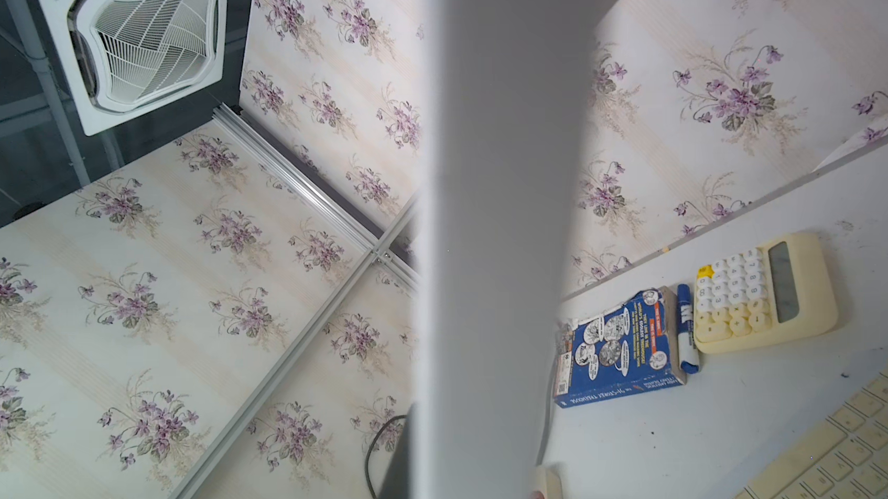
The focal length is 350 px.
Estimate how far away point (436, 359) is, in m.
0.061
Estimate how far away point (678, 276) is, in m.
0.551
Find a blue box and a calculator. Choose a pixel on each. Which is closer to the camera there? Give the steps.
Blue box: at (618, 359), depth ≈ 49.4 cm
Calculator: at (765, 300), depth ≈ 38.2 cm
Compare the depths: 38.2 < 49.4
Answer: calculator
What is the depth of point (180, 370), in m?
0.676
